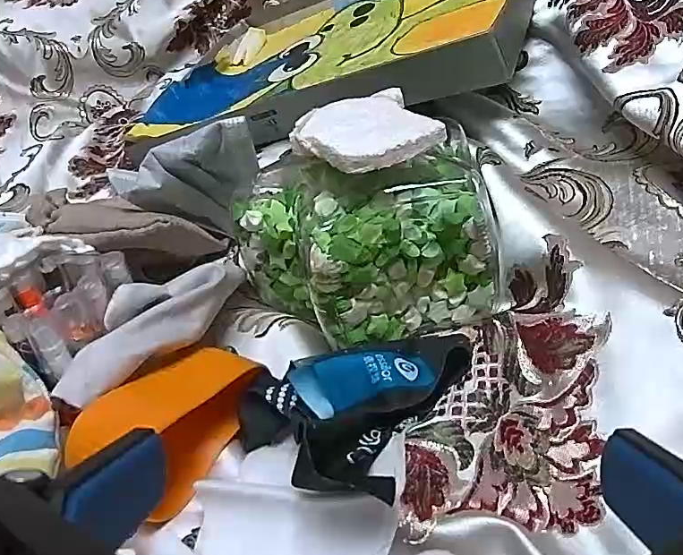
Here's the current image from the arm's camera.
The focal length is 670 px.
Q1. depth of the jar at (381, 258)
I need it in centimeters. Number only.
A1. 28.3

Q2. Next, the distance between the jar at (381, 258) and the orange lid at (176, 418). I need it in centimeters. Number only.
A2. 10.9

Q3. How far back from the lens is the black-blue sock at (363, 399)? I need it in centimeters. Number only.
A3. 23.2

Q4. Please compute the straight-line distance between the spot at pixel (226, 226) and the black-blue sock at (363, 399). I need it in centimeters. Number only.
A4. 18.6

